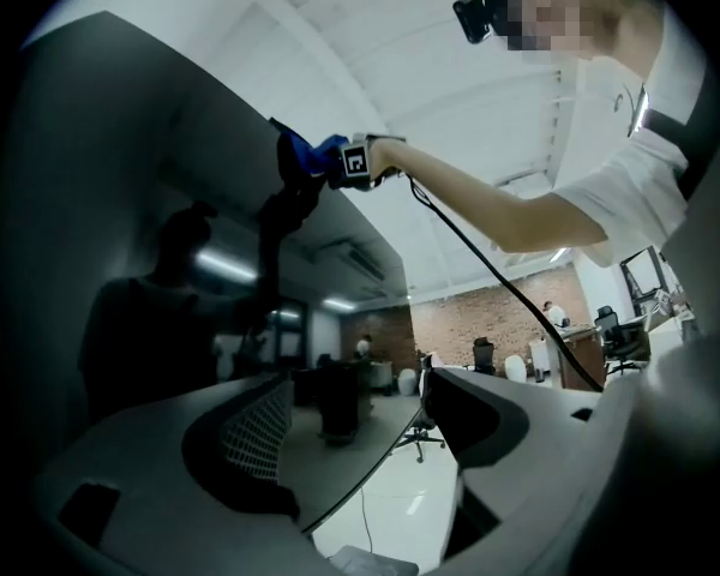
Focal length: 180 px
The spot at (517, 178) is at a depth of 158 cm.
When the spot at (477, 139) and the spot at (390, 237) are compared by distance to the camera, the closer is the spot at (477, 139).
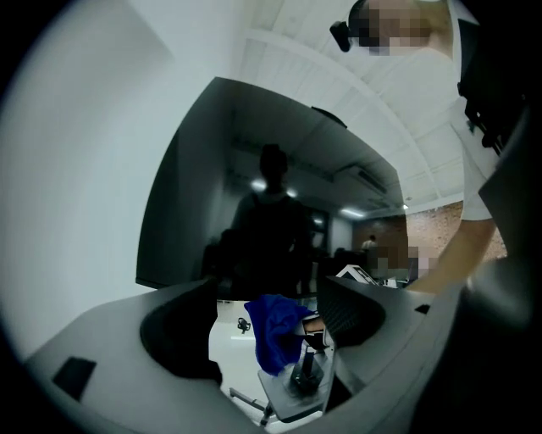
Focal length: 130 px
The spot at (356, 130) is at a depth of 159 cm.
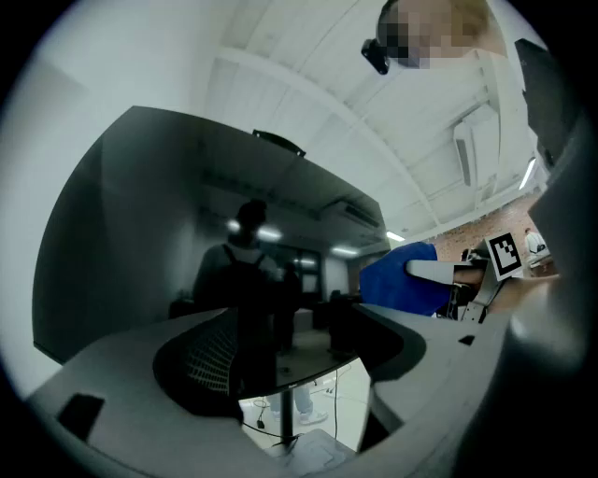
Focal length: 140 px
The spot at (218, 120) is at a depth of 120 cm.
